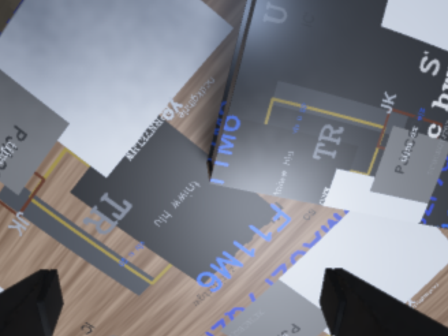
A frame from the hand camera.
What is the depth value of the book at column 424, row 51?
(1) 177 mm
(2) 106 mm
1
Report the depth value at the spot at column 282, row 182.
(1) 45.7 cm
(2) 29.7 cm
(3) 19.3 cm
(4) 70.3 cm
3
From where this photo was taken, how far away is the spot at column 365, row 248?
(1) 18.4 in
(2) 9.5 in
2
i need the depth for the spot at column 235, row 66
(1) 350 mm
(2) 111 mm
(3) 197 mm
3
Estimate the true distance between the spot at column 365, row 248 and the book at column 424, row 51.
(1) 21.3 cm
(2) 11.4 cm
2
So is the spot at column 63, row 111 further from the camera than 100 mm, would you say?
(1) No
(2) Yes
2
